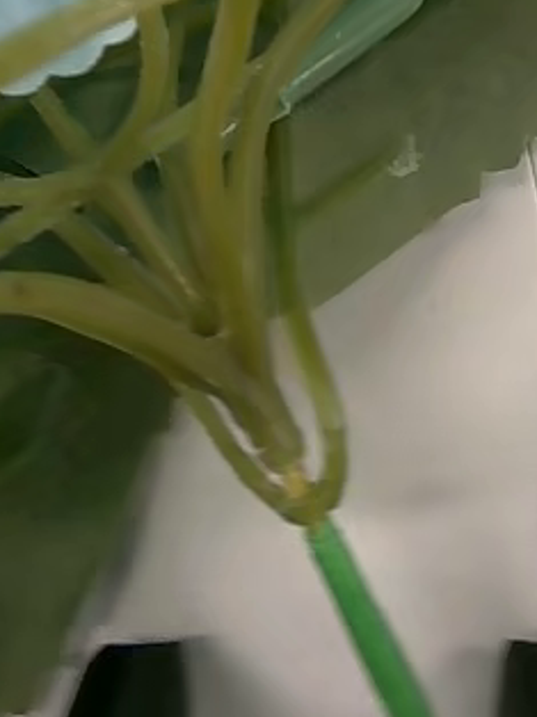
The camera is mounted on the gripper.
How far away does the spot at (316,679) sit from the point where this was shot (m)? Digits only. 0.114
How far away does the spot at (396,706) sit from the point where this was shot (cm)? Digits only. 11.4
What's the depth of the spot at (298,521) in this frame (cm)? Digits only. 11.1
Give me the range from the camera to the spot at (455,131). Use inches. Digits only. 4.0
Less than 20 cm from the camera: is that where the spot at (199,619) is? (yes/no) yes
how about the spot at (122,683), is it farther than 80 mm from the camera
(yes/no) yes
